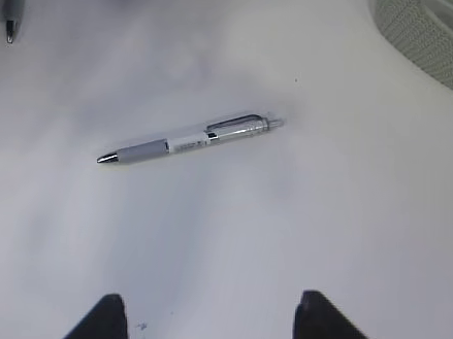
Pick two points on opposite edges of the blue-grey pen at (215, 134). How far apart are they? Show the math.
Actual size ≈ 14.7 cm
Edges: (99, 163), (278, 119)
Apparent size = √((278 − 99)² + (163 − 119)²) = 184 px
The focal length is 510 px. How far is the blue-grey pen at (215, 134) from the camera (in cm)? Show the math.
Distance = focal length × actual size ÷ apparent size = 510 × 14.7 ÷ 184 = 40.7 cm
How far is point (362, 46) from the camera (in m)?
0.427
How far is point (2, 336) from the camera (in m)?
0.376
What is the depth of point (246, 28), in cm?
42.0
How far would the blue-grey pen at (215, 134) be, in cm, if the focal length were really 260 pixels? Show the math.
Distance = focal length × actual size ÷ apparent size = 260 × 14.7 ÷ 184 = 20.8 cm
